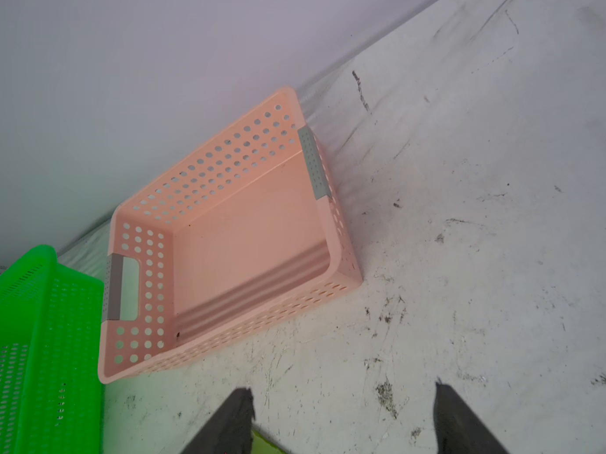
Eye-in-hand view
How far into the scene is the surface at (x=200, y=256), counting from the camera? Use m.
0.431 m
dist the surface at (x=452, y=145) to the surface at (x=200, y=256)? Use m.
0.347 m
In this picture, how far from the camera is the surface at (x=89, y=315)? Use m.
0.477 m
